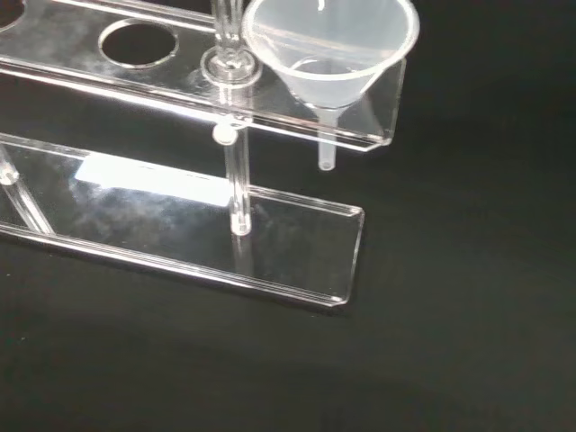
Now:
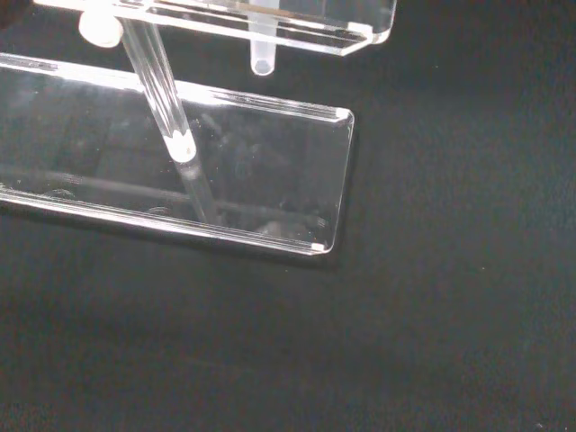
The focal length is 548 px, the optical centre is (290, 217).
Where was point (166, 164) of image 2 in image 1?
[228, 237]
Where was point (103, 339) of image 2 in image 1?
[176, 355]
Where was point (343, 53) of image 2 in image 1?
[365, 150]
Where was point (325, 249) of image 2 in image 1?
[341, 301]
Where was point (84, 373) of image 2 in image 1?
[160, 378]
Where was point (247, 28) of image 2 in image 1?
[316, 135]
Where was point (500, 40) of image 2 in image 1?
[469, 169]
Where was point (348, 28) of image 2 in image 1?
[368, 136]
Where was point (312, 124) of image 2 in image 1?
[333, 217]
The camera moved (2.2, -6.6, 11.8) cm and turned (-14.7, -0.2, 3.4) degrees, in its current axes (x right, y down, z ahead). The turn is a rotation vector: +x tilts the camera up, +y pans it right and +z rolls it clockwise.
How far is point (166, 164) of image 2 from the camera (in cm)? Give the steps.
Same point in image 1: (228, 237)
Lens distortion: small
Without the rotation = (228, 237) rotated by (14.7, 0.2, -3.4) degrees = (226, 98)
Shift in y = 98 − 164 = -66 px
Pixels from centre = 98 − 217 = -119 px
Depth = (focal length × move down − pixels from centre × move ahead) / shift = (548 × (-6.6) − (-119) × 11.8) / (-66) = (-3616.8 − (-1404.2)) / (-66) = -2212.6 / (-66) = 33.5 cm
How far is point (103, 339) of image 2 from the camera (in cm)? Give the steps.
Same point in image 1: (176, 355)
Lens distortion: small
Without the rotation = (176, 355) rotated by (14.7, 0.2, -3.4) degrees = (186, 218)
Shift in y = 218 − 339 = -121 px
Pixels from centre = 218 − 217 = 1 px
Depth = (focal length × move down − pixels from centre × move ahead) / shift = (548 × (-6.6) − 1 × 11.8) / (-121) = (-3616.8 − 11.8) / (-121) = -3628.6 / (-121) = 30.0 cm
